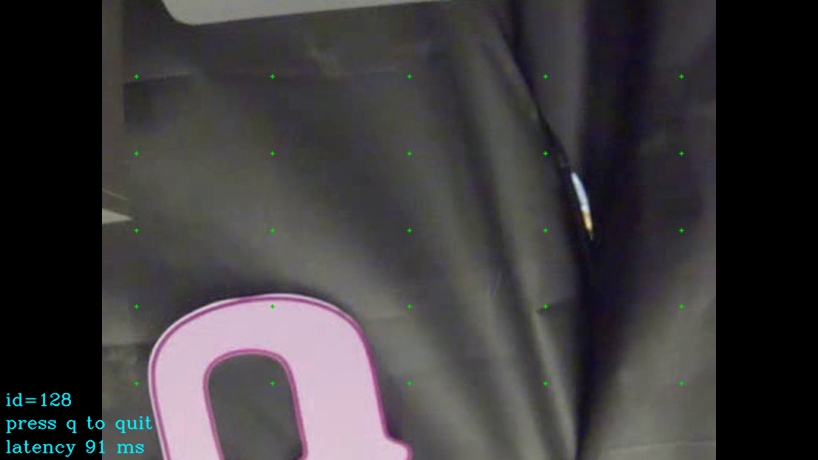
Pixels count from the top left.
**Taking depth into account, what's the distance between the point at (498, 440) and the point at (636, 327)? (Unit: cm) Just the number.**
24.7

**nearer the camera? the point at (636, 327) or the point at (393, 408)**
point at (636, 327)

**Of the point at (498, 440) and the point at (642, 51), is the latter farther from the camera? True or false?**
False

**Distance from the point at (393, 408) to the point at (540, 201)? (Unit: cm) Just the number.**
32.9

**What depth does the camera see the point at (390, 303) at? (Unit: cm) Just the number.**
59.7

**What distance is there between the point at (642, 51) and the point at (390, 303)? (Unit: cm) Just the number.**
42.1

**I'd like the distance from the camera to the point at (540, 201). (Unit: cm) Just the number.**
60.5

